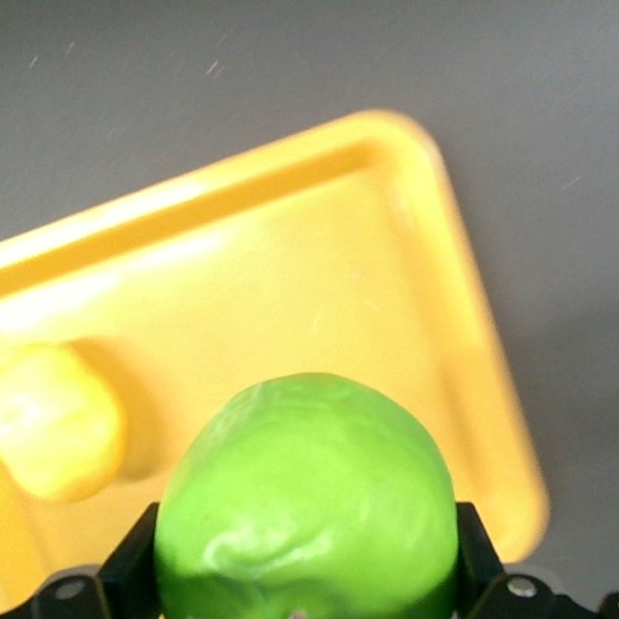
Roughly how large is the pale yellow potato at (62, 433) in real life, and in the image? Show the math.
True size ≈ 8.5 cm
Opposite edges: (6, 356), (102, 488)
Apparent size = √((102 - 6)² + (488 - 356)²) = 163 px
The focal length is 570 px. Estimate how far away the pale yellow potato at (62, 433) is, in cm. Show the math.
Depth = focal length · true size / apparent size = 570 · 8.5 / 163 = 29.7 cm
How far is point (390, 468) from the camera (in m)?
0.121
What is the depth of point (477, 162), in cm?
32.4
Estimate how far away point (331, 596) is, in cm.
11.0
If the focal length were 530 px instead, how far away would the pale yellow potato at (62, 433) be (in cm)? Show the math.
Depth = focal length · true size / apparent size = 530 · 8.5 / 163 = 27.6 cm
